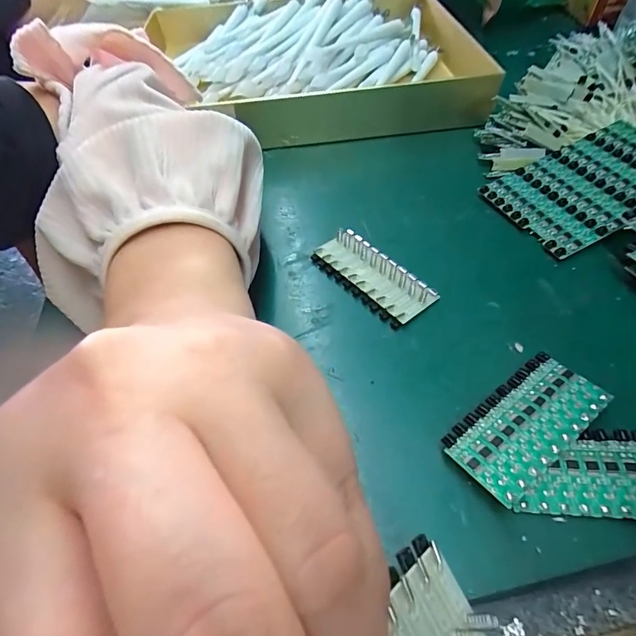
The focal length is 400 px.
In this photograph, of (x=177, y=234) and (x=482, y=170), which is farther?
(x=482, y=170)

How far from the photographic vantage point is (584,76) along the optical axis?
0.322 metres

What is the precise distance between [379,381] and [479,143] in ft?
0.775

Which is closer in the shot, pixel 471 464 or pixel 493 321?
pixel 471 464

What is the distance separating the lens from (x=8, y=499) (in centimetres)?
6.3

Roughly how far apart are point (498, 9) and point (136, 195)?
527 mm

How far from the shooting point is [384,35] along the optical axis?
42.1 cm

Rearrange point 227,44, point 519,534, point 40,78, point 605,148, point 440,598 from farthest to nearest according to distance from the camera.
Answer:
point 227,44 > point 605,148 > point 40,78 > point 519,534 > point 440,598

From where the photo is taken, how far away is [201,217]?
0.563 ft

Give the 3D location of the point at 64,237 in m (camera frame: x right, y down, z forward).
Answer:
(-0.117, -0.037, 0.184)

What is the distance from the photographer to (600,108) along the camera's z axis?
0.321m

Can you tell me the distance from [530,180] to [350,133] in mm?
151

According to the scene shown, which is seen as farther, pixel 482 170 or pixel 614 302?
pixel 482 170

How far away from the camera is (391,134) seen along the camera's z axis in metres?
0.355

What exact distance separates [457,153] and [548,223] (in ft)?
0.349

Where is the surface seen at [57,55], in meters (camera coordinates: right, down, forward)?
(-0.142, -0.143, 0.218)

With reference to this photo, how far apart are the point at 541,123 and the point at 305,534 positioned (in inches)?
13.69

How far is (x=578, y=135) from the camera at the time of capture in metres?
0.307

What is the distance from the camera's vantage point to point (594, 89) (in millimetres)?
321

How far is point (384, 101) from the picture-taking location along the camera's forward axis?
1.084 ft

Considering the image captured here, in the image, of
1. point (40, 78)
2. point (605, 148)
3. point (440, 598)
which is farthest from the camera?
point (605, 148)

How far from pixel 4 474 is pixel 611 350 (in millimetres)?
258

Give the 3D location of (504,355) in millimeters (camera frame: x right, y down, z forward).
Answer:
(99, 20, 213)
